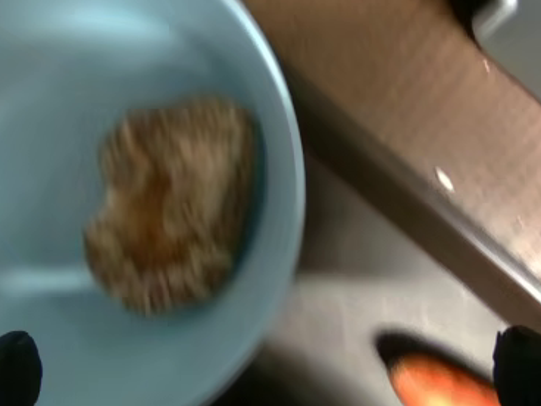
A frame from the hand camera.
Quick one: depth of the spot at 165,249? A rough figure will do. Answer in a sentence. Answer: From the viewpoint of this photo, the spot at 165,249 is 13 cm away.
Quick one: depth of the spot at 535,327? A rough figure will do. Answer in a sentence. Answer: From the viewpoint of this photo, the spot at 535,327 is 15 cm away.
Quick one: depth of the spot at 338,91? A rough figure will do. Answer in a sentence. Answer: From the viewpoint of this photo, the spot at 338,91 is 14 cm away.
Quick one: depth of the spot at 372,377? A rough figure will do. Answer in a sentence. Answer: From the viewpoint of this photo, the spot at 372,377 is 15 cm away.
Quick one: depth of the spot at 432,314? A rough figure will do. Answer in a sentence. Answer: From the viewpoint of this photo, the spot at 432,314 is 15 cm away.
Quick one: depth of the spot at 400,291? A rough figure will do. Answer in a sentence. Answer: From the viewpoint of this photo, the spot at 400,291 is 15 cm away.
